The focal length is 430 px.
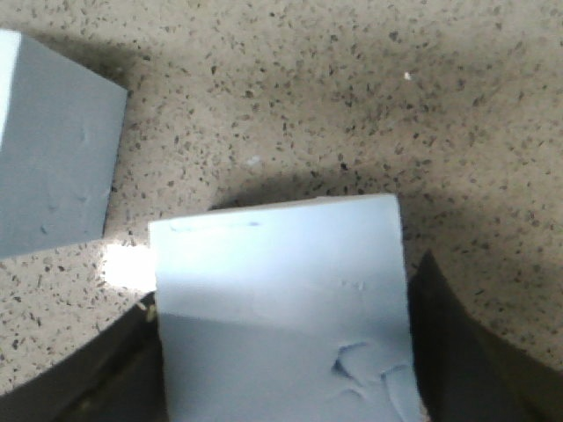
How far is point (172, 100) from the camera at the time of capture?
16.5cm

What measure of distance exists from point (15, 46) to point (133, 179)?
67mm

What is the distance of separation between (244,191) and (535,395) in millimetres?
115

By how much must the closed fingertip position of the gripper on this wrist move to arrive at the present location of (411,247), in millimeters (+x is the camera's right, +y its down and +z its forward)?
(45, -15, 42)

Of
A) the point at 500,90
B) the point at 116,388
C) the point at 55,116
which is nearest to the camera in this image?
the point at 116,388

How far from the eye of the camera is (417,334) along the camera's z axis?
0.10 metres

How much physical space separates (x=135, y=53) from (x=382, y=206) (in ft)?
0.39

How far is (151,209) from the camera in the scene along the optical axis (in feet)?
0.55

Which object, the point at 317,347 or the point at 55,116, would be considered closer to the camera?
the point at 317,347

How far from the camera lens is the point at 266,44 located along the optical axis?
16.2 cm

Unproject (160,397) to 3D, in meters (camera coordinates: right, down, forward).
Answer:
(-0.028, 0.048, 0.105)

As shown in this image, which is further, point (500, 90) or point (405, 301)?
point (500, 90)

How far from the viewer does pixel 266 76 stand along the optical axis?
16.2 cm

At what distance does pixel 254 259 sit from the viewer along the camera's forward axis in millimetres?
101

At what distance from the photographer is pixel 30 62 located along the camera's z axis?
0.11m

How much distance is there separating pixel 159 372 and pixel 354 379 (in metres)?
0.05

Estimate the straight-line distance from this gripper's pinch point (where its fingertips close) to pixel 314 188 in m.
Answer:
0.06

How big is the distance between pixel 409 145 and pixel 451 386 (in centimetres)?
9.1

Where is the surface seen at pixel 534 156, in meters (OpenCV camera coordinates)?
(0.091, -0.016, 0.155)

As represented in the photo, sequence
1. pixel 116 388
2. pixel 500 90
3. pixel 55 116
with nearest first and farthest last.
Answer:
pixel 116 388, pixel 55 116, pixel 500 90

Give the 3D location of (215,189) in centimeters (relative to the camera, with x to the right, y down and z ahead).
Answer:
(-2.4, -0.4, 16.4)

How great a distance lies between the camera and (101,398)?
77 millimetres

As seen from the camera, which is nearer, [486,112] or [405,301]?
[405,301]

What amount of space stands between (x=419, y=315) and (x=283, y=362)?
34 mm

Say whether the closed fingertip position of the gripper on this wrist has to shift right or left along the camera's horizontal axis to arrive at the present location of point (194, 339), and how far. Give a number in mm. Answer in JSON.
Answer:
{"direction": "left", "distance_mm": 22}

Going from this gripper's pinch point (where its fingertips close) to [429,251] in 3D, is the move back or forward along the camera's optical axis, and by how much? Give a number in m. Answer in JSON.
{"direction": "forward", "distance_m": 0.041}

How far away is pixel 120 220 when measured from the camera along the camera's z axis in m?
0.17
